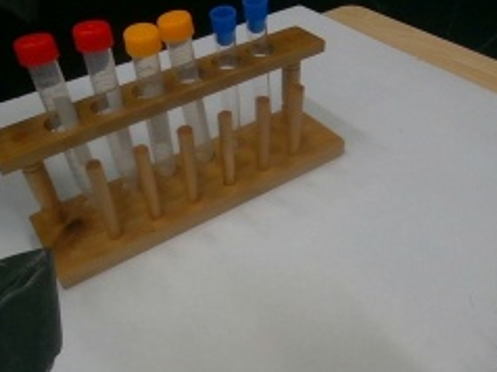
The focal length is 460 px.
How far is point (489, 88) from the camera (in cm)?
46.5
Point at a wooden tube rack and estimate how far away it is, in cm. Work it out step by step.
Position in the image: (99, 228)
Endpoints: (40, 204), (299, 83)
Size in pixels = sqrt((299 - 40)**2 + (204 - 83)**2) = 286 px
True size ~ 19.3 cm
Depth = focal length * true size / size in pixels = 460 * 19.3 / 286 = 31.0 cm
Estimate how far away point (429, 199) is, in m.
0.332
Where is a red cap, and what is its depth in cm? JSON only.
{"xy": [36, 47], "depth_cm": 24.3}
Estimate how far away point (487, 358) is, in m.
0.244
